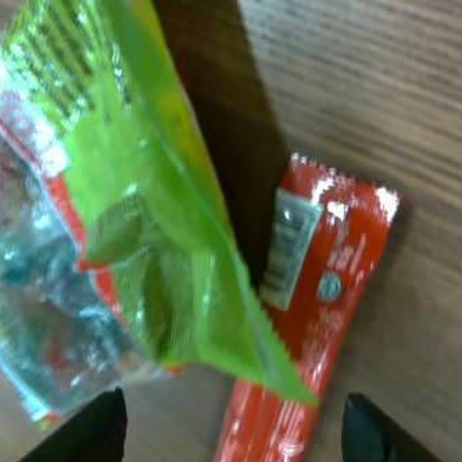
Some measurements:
[request] Would pulling the snack packet seen at <75, 206> to the left bring it closer to the centre of the photo? Return JSON.
[reply] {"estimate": "no"}
[request] If a gripper meant to grasp the rightmost of the snack packet seen at <75, 206> or the red stick packet seen at <335, 214> in the image slipped onto the other one, which did it end up grasping? Return JSON.
[reply] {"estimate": "the snack packet"}
